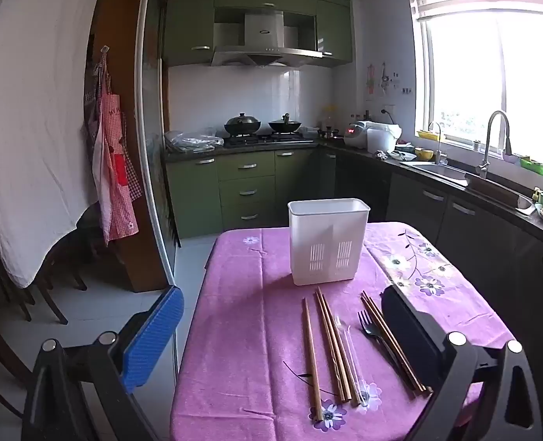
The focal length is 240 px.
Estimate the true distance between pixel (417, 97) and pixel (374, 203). 0.98 m
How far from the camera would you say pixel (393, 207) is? 1.27 m
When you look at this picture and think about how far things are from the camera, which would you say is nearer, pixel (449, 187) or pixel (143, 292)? Pixel (449, 187)
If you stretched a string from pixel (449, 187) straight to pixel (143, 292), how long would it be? 1.93 m
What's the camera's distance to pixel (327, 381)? 0.28 m
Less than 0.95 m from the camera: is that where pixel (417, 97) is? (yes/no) No
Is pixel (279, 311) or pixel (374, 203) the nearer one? Pixel (279, 311)
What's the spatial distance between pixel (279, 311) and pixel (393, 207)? 1.13 m
